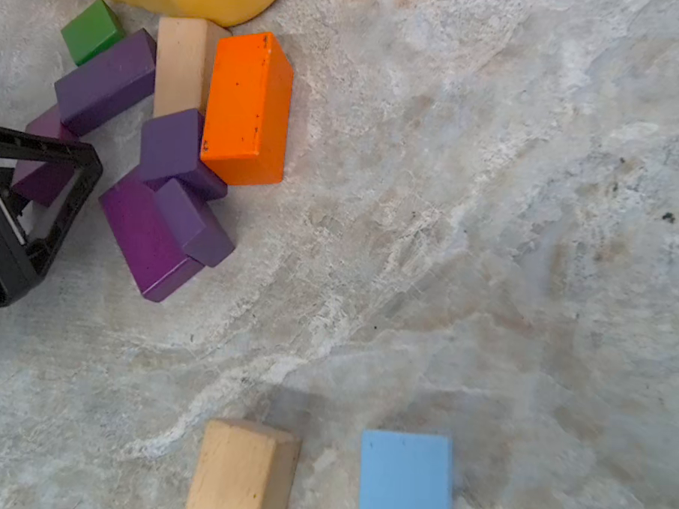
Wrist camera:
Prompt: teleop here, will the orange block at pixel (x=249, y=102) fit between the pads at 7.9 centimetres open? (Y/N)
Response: Y

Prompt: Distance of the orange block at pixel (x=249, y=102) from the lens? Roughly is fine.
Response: About 25 centimetres

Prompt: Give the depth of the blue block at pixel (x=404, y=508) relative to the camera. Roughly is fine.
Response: About 19 centimetres

